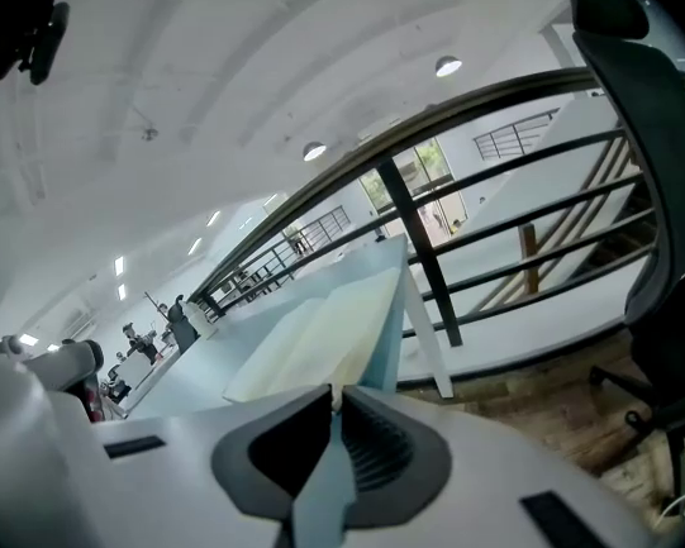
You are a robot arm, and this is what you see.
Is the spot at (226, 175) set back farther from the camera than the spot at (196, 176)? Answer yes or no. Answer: Yes
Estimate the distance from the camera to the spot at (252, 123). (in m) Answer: 3.38 m
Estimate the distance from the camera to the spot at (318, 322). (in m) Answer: 0.29 m
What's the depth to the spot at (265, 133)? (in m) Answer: 3.94 m
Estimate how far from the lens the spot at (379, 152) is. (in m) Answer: 0.51 m
